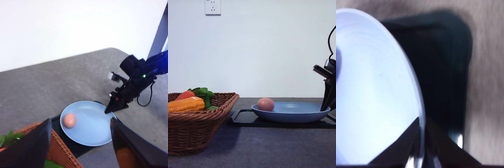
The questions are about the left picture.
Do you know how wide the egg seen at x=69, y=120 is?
Measured across, the egg seen at x=69, y=120 comes to 44 millimetres.

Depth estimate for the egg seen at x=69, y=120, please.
From the lens, the egg seen at x=69, y=120 is about 534 millimetres away.

